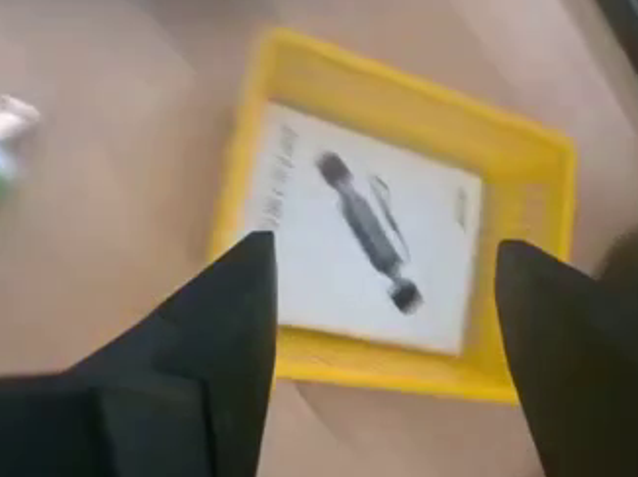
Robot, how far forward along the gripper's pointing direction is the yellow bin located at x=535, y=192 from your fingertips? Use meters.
The yellow bin located at x=535, y=192: 0.169 meters.

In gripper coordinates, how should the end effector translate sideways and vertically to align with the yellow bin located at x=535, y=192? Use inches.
You'd move 3.1 inches to the right and 2.1 inches down.

